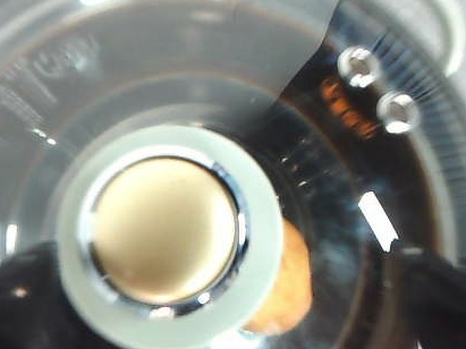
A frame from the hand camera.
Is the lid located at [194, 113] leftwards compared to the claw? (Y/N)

Y

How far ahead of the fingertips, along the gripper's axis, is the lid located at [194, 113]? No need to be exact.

156 millimetres

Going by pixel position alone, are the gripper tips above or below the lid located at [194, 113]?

below

